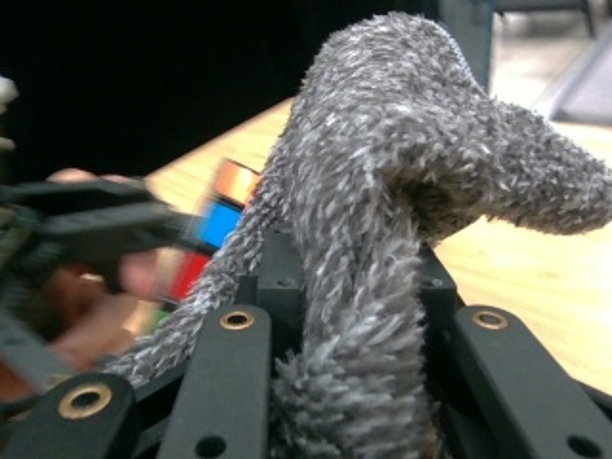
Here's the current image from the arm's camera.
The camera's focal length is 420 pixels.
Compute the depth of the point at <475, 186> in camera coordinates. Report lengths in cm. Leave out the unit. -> 7.9
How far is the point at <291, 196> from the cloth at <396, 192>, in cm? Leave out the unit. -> 2.3
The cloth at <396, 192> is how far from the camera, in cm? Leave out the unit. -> 7.7
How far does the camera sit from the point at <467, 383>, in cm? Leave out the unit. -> 6.7
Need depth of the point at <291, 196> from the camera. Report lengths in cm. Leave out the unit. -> 8.9
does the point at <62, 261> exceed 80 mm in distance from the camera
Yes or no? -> yes
